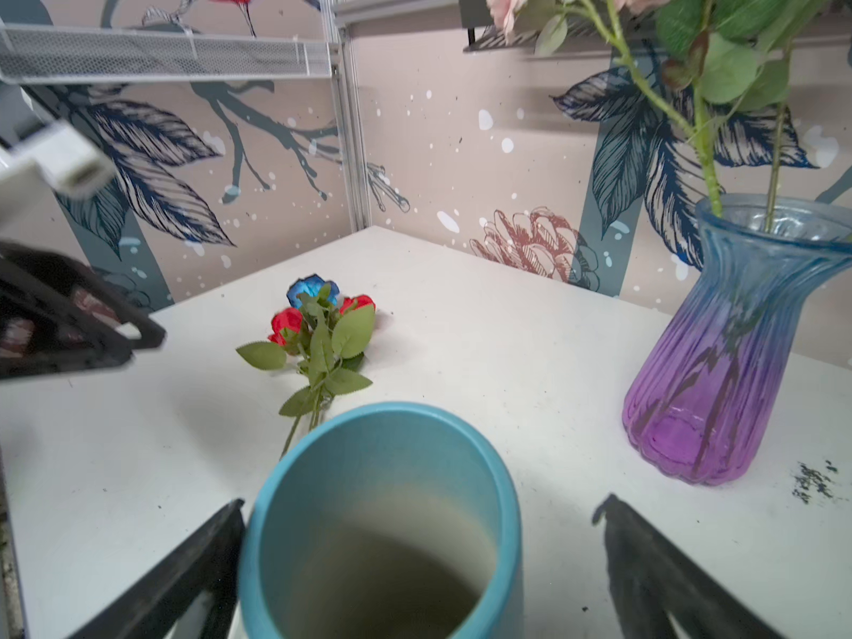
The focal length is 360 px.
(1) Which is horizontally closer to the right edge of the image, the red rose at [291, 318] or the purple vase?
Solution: the purple vase
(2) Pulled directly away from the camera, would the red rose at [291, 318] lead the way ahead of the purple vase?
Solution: yes
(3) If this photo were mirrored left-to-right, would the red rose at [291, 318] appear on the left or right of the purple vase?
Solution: right
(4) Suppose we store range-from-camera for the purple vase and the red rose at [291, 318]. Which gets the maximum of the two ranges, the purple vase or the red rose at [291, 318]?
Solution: the red rose
